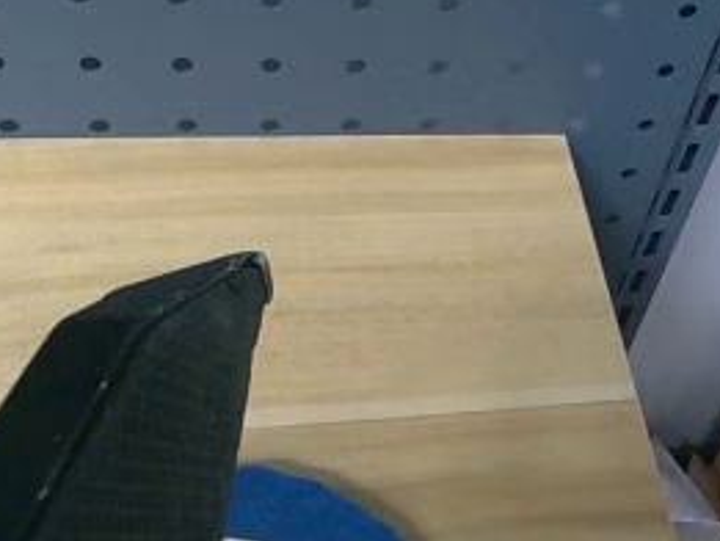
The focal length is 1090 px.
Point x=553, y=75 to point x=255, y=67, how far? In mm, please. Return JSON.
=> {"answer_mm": 94}
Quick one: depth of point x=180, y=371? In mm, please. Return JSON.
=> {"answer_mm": 86}
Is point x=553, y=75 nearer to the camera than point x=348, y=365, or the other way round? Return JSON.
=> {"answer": "point x=348, y=365"}
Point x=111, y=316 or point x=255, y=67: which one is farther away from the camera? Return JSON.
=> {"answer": "point x=255, y=67"}
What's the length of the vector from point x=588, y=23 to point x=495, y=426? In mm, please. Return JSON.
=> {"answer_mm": 129}
